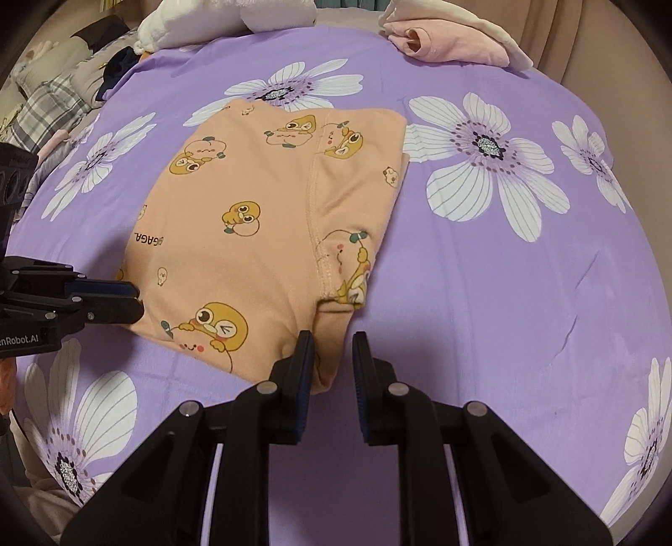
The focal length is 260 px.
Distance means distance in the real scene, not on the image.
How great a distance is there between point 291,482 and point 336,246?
127 millimetres

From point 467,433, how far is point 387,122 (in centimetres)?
19.5

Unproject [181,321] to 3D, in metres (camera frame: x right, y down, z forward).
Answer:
(-0.085, 0.026, 0.121)

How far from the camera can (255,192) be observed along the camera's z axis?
15.9cm

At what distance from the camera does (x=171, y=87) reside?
35.4 cm

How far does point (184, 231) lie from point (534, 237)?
27.1 centimetres

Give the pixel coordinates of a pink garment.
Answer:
[454,42]

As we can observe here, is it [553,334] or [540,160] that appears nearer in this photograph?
[553,334]

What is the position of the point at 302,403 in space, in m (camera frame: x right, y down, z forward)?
(-0.012, 0.043, 0.078)

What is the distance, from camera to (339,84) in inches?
11.66

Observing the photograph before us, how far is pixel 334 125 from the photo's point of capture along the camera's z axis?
0.184 metres

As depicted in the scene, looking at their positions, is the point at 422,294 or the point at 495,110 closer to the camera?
the point at 422,294

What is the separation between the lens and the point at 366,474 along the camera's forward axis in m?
0.101

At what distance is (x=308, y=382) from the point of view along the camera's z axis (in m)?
0.092

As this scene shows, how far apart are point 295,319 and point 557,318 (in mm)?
188

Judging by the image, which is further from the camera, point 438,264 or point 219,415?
point 438,264

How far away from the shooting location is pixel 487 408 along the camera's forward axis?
6.5 cm

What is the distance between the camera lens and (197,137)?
18.5 cm
